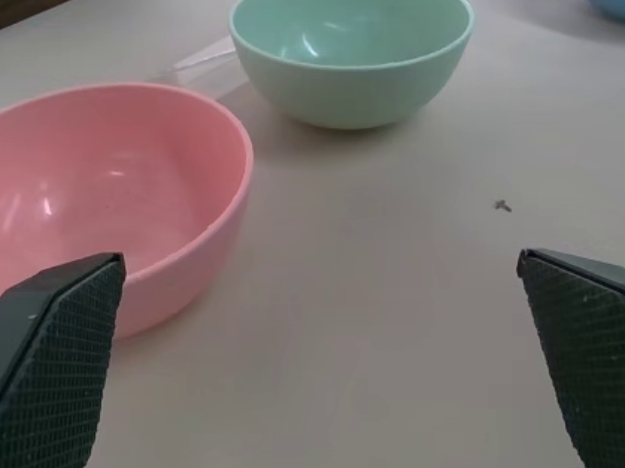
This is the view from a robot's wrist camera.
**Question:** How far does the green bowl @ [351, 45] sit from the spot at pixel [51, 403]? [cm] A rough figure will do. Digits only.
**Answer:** 34

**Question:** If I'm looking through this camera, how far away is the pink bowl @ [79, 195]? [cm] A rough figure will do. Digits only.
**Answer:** 27

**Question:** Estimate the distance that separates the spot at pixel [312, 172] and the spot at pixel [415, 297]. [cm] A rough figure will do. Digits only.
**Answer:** 9

